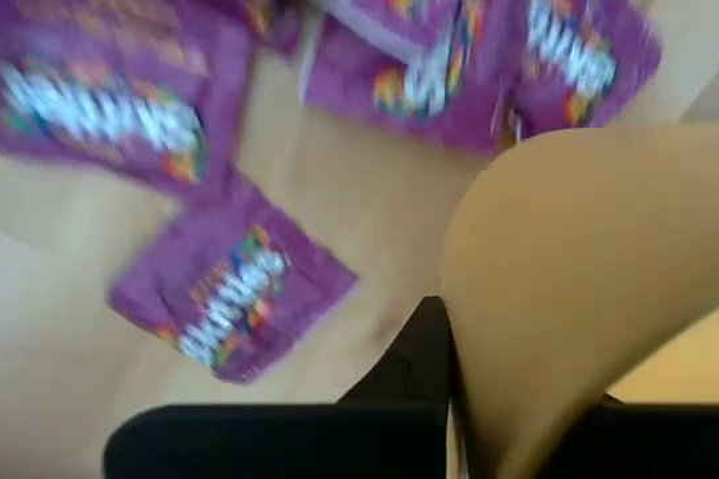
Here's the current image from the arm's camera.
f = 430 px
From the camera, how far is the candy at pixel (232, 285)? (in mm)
approximately 174 millimeters

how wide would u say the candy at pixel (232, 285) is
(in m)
approximately 0.070 meters

